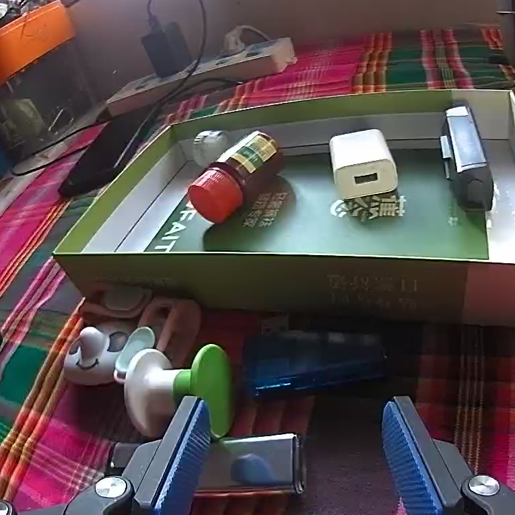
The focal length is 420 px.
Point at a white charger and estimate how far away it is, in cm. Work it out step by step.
Pixel: (361, 165)
Opposite edges: (332, 170), (393, 158)
Size in pixels = √((393 - 332)² + (170 - 158)²) = 62 px
Real size ≈ 3.2 cm
Depth = focal length × real size / size in pixels = 420 × 3.2 / 62 = 21.7 cm
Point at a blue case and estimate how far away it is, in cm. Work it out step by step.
Pixel: (313, 365)
Opposite edges: (241, 368), (383, 348)
Size in pixels = √((383 - 241)² + (368 - 348)²) = 143 px
Real size ≈ 5.2 cm
Depth = focal length × real size / size in pixels = 420 × 5.2 / 143 = 15.3 cm
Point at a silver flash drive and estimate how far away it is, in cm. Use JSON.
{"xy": [256, 464], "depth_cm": 12.9}
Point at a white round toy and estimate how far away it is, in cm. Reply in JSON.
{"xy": [94, 352], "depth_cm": 16.6}
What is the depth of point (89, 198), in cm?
32.6
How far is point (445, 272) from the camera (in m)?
0.132
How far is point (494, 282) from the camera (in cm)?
12.9
